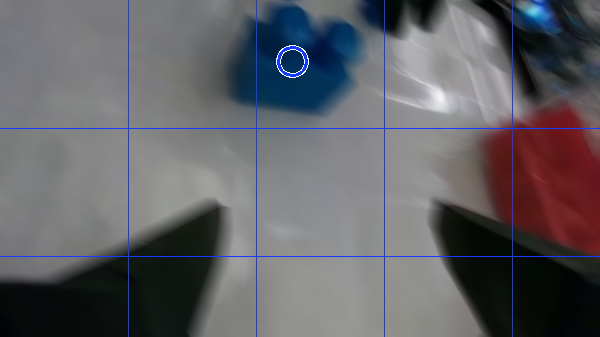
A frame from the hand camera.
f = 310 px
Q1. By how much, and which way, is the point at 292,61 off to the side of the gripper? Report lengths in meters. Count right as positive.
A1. -0.014

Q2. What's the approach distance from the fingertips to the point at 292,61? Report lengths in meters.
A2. 0.075

